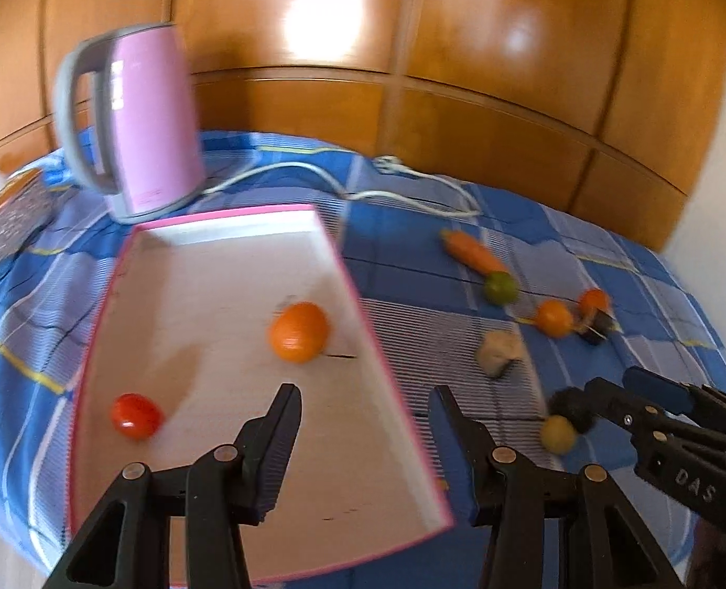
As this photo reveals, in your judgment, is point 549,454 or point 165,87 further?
point 165,87

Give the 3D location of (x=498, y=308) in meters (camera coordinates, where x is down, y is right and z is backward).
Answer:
(0.012, 0.131, -0.292)

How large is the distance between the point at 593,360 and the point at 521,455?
0.255 metres

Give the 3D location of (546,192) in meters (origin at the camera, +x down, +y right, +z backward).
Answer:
(-0.197, 0.350, -0.522)

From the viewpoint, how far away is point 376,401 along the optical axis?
0.626 ft

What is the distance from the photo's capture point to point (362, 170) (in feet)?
1.470

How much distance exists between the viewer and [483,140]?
1.548 ft

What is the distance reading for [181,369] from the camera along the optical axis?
186 millimetres

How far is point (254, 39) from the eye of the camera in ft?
1.191

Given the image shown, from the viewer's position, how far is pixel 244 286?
10.00 inches

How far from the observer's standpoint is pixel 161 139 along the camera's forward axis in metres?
0.279

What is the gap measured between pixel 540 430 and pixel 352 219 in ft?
0.902

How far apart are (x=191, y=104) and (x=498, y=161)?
1.585 feet

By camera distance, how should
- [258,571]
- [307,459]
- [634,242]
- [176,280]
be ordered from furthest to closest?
[634,242], [176,280], [307,459], [258,571]

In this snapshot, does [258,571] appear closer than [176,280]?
Yes

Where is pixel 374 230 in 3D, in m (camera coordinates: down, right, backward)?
(-0.069, 0.012, -0.346)

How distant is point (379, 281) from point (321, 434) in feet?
0.509

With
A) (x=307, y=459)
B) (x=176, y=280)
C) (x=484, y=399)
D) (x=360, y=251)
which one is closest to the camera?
(x=307, y=459)

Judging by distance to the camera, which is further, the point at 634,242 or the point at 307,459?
the point at 634,242

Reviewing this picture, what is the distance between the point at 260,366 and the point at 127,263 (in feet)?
0.538

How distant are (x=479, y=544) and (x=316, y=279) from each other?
231 mm

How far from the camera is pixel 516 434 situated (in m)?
0.187

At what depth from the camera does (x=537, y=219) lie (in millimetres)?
444
